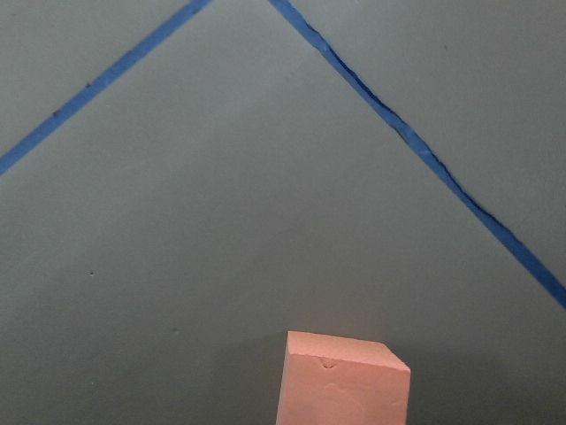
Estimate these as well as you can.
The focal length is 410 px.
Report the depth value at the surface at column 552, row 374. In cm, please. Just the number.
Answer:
24.6
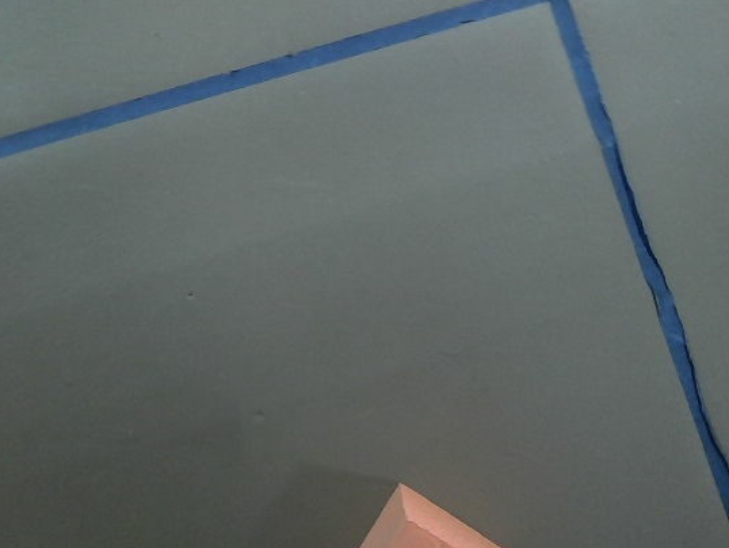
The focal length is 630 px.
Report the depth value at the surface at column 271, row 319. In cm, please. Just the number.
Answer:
29.6
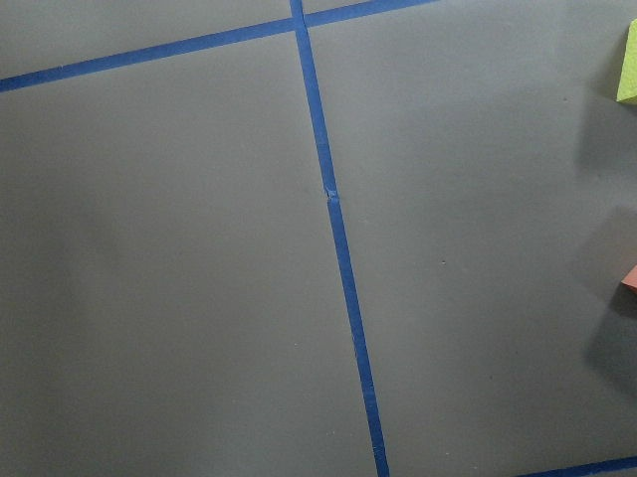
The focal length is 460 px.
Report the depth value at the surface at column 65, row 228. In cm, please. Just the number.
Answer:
37.8
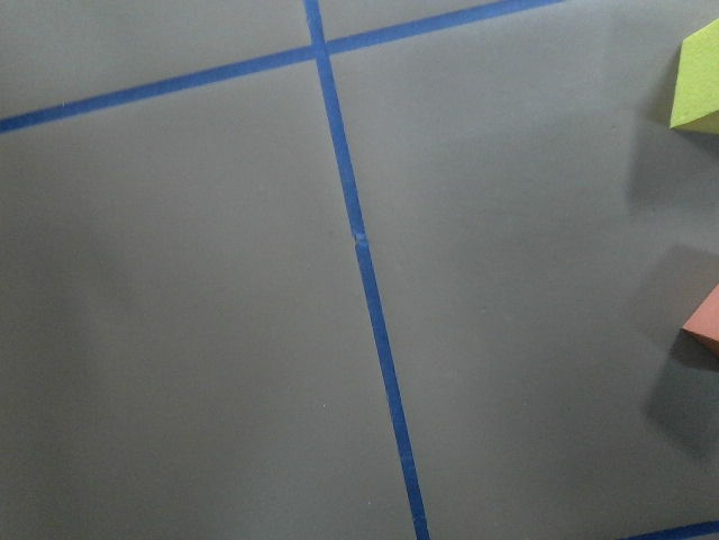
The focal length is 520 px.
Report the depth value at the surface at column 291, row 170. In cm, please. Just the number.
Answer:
37.7
